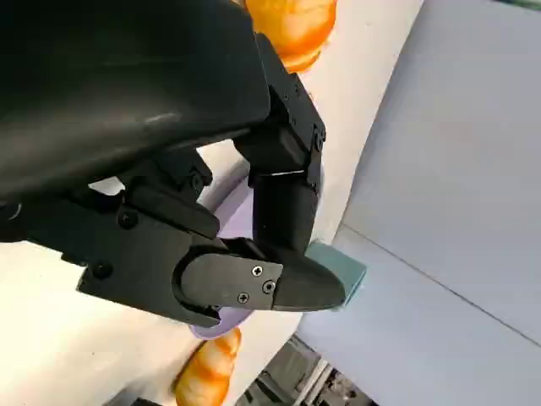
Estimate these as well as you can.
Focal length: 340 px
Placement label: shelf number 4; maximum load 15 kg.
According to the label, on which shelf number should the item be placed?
Shelf number 4.
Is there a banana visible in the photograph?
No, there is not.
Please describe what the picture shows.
A black robotic gripper extends over a white surface holding a light purple object, bread-like items and a teal object, with pale panels to the right.
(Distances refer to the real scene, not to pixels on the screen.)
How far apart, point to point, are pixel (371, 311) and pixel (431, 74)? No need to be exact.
~402 mm
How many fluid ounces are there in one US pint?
16 US fluid ounces.
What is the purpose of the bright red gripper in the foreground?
The gripper is black, not red; it appears intended for grasping objects.
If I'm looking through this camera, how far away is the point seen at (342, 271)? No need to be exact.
~478 mm
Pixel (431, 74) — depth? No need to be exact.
~442 mm
